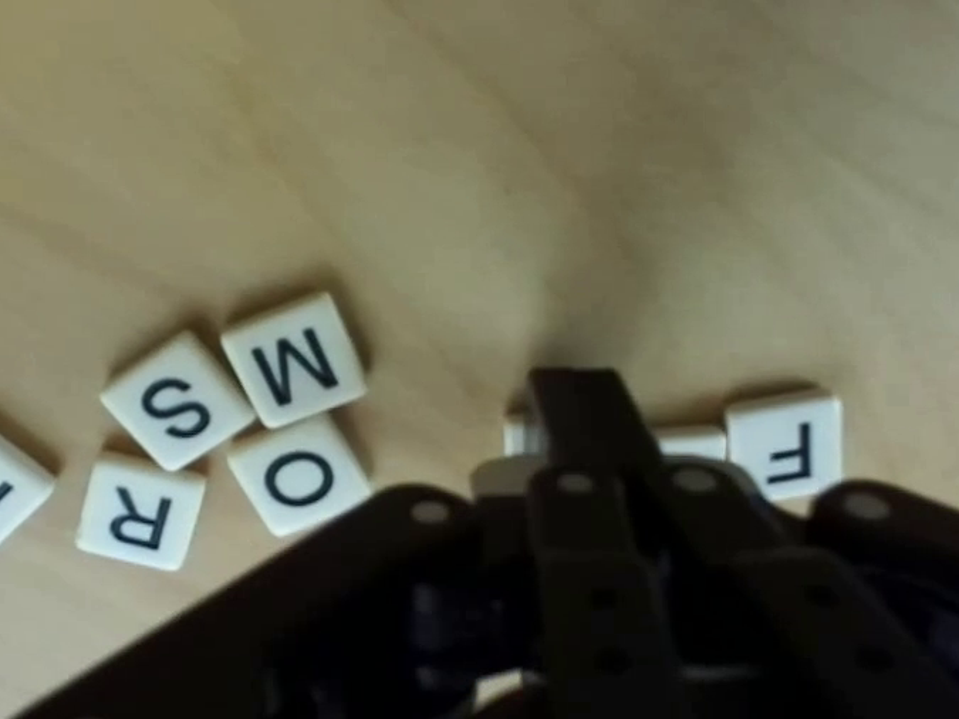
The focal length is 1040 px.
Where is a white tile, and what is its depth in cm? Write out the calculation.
Location: (294, 358)
Opposite edges: (242, 384), (351, 340)
Apparent span = √((351 - 242)² + (384 - 340)²) = 118 px
Real span ≈ 1.9 cm
Distance = focal length · real span / apparent span = 1040 · 1.9 / 118 = 16.7 cm
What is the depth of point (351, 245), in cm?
16.0
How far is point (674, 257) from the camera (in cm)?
16.3
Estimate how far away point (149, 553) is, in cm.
17.7
